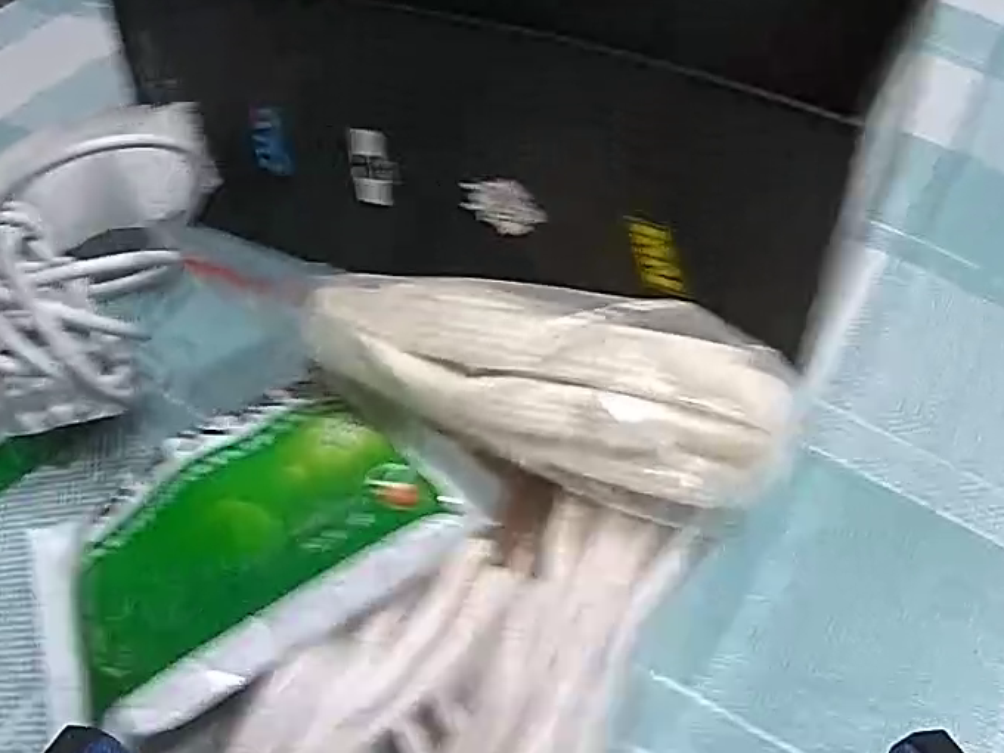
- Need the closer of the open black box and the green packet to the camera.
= green packet
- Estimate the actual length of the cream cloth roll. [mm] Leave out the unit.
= 78
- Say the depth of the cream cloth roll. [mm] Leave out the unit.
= 138
